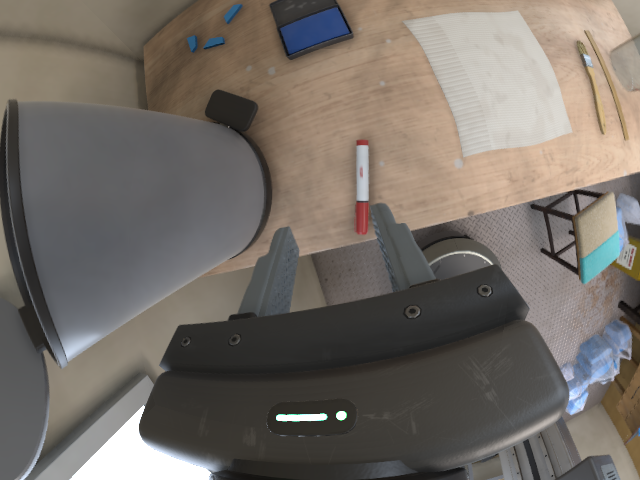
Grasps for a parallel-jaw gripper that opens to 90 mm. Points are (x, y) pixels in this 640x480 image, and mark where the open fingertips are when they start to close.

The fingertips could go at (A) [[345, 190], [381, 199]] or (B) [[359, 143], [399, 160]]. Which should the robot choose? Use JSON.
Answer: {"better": "A", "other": "finger_hits_object"}

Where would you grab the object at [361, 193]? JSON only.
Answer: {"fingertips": [[350, 186], [375, 186]]}

